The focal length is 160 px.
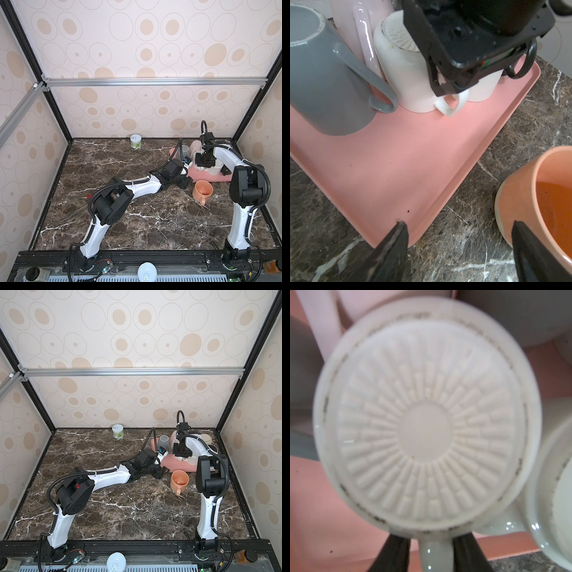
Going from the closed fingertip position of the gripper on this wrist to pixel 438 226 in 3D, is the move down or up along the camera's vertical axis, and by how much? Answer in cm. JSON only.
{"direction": "down", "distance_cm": 3.9}

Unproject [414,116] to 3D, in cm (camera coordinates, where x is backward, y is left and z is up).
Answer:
(-23.7, 2.1, 3.3)

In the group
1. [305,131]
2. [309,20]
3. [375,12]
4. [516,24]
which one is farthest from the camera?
[305,131]

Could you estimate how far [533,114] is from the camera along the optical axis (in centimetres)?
24.6

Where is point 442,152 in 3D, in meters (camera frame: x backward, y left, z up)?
(-0.213, -0.018, -0.015)

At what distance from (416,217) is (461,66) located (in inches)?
6.12

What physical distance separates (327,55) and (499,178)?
0.218 metres

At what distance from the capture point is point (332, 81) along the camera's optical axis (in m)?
0.167

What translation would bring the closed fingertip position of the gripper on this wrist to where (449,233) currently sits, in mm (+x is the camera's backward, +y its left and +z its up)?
(-83, -4, -45)

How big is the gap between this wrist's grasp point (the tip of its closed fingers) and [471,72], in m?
0.091

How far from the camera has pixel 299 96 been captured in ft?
0.558

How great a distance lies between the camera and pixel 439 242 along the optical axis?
17.2 centimetres

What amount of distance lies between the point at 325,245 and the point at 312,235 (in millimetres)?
17

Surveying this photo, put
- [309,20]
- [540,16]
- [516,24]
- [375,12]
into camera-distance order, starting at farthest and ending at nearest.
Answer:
1. [375,12]
2. [309,20]
3. [540,16]
4. [516,24]

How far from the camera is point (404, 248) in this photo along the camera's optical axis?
0.306 ft

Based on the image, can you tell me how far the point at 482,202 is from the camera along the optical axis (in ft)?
0.617

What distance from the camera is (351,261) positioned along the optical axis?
0.552ft

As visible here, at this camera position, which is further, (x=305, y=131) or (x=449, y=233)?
(x=305, y=131)

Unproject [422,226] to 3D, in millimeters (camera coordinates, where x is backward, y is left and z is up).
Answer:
(-169, 8, -84)

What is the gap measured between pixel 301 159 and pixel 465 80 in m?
0.200

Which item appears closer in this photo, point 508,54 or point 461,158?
point 508,54

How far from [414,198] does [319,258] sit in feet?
0.314

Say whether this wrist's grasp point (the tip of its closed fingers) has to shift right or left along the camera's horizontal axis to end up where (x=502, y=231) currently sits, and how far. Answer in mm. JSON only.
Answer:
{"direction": "right", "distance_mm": 57}

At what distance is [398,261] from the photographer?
8.5cm

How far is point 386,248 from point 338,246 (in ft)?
0.423

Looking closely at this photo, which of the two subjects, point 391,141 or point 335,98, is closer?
point 335,98

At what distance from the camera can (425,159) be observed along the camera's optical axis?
0.687 ft
